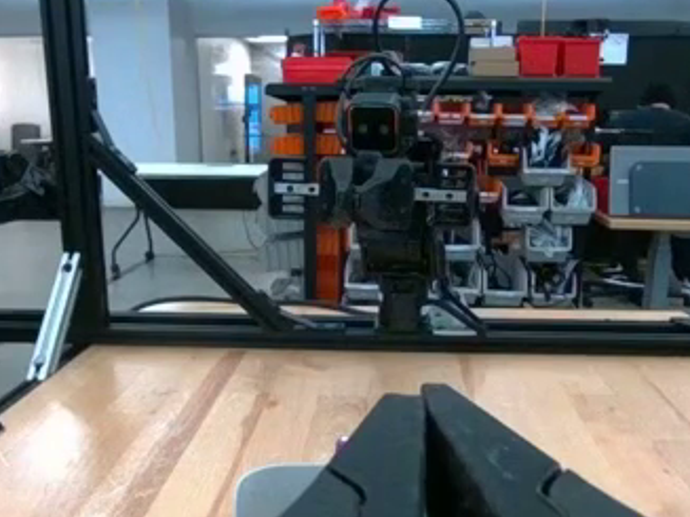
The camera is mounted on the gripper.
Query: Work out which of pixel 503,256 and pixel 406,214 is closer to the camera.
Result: pixel 406,214
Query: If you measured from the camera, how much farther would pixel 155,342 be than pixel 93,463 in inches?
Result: 10.7in
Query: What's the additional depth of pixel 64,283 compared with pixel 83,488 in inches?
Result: 10.4in
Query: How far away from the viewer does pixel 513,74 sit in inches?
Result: 89.2in
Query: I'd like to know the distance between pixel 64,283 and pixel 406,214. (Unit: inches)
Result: 15.7in
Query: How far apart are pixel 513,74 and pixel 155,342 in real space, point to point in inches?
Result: 70.9in
